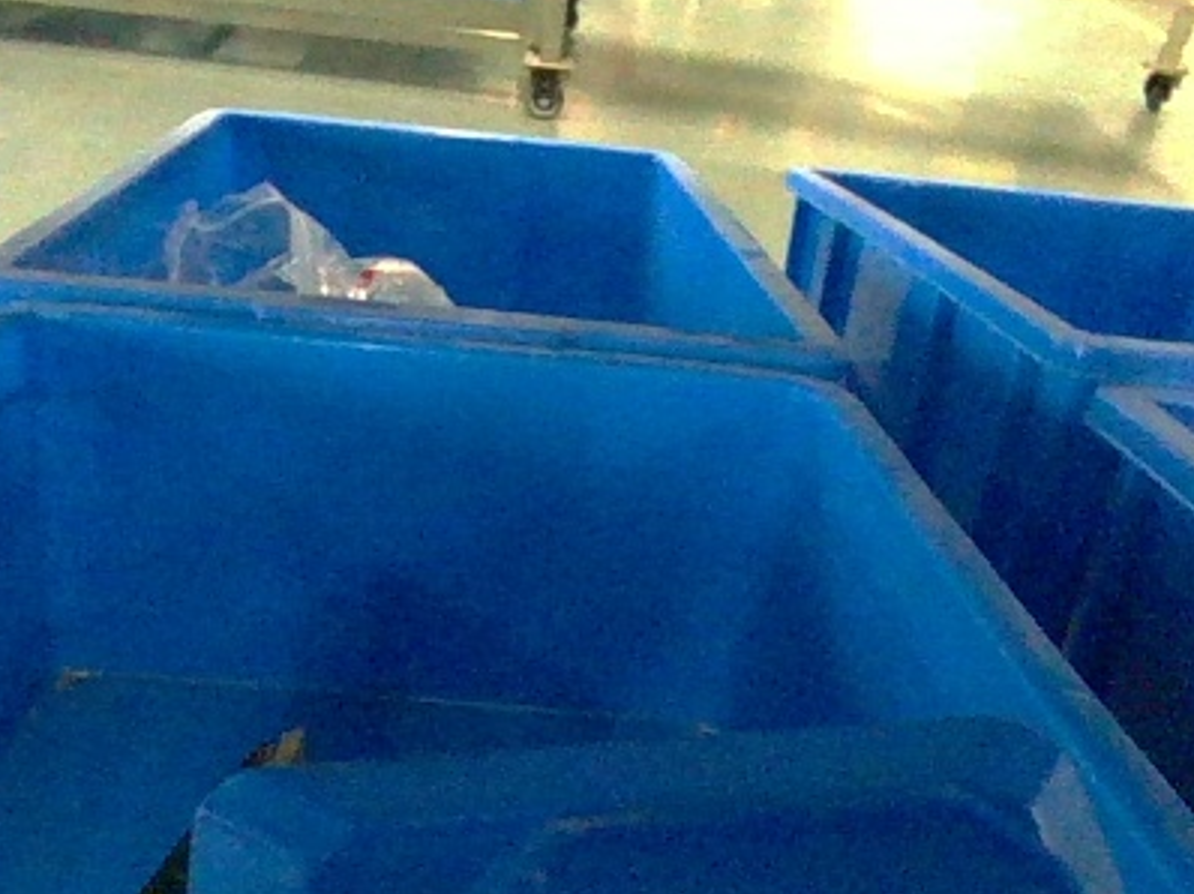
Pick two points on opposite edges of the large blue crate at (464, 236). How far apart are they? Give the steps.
Real size ≈ 34.2 cm
Opposite edges: (76, 204), (773, 263)
Size in the image = √((773 - 76)² + (263 - 204)²) = 699 px
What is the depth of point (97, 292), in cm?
45.9
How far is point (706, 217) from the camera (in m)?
0.710
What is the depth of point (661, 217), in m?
0.849
